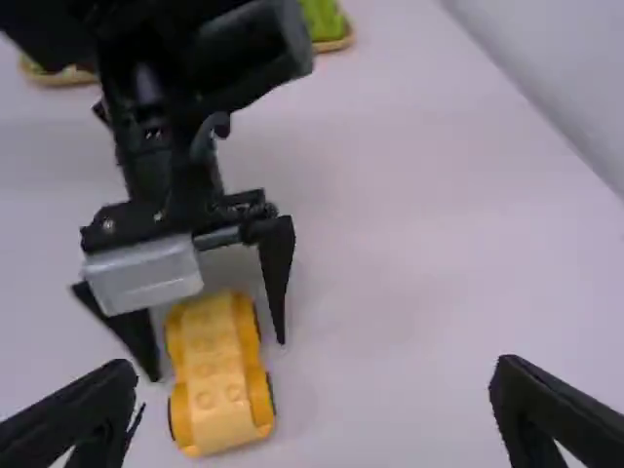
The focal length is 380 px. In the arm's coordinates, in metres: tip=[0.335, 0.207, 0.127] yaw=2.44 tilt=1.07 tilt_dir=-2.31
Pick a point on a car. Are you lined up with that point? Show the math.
Car: at (215, 370)
Going straight down, the gripper lands at: (295, 453)
Error right in the image ≈ -0.047 m
Error up in the image ≈ 0.037 m
Image right, in the arm's axes = (cos(yaw), sin(yaw)) = (cos(2.44), sin(2.44)) = (-0.764, 0.645)
Image up, in the arm's axes = (-sin(yaw), cos(yaw)) = (-0.645, -0.764)
Move = error right × image right + error up × image up = -0.047 × (-0.764, 0.645) + 0.037 × (-0.645, -0.764) = (0.012, -0.059) m
New position = tip + move = (0.335, 0.207) + (0.012, -0.059) = (0.347, 0.148) m
Distance to move = √(0.012² + (-0.059)²) = 0.060 m
Lined up (within 0.02 m)? 0.060 ≥ 0.02, so no
